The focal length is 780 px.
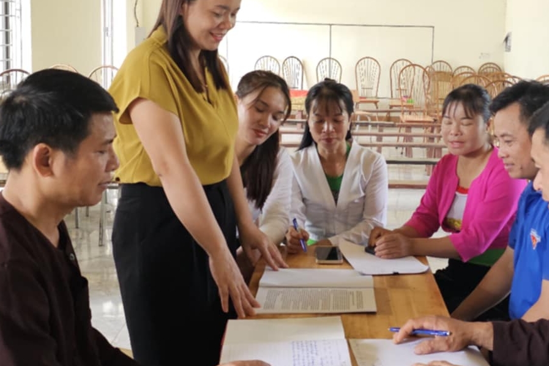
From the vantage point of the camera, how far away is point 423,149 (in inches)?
310

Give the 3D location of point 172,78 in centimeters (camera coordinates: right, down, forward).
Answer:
(-20, -21, 158)

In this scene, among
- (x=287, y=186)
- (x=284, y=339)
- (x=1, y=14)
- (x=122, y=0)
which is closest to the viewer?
(x=284, y=339)

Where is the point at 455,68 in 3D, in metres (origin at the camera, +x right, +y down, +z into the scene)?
(2.13, -1.35, 8.98)

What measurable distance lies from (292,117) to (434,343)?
6.07 metres

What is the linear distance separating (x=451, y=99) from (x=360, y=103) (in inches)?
253

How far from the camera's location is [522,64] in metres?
8.43

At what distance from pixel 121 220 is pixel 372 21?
794 centimetres

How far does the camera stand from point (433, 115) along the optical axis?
7045mm

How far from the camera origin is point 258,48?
30.5 ft

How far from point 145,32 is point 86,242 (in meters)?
5.09

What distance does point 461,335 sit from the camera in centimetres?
135

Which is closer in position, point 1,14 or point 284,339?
point 284,339

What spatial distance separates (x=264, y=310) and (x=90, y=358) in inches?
14.2

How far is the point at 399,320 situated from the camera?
148 cm

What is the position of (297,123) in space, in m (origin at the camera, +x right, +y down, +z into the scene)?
(0.21, -0.55, 7.20)

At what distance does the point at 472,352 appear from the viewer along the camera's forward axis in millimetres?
1339

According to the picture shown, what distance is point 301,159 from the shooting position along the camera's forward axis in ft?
8.04

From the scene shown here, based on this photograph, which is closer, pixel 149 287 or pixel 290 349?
pixel 290 349

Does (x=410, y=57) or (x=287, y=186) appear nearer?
(x=287, y=186)

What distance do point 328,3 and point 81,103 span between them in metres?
8.38

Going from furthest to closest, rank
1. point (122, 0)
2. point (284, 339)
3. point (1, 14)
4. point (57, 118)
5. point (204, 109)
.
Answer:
point (122, 0), point (1, 14), point (204, 109), point (284, 339), point (57, 118)

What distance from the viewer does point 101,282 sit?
370 centimetres
